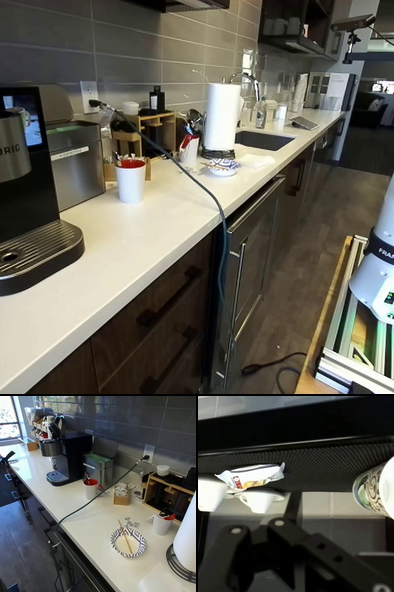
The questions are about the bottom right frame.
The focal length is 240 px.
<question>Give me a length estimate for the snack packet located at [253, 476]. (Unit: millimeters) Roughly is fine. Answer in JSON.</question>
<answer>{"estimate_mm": 87}</answer>
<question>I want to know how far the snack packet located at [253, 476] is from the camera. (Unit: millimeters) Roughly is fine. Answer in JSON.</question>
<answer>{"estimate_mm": 352}</answer>
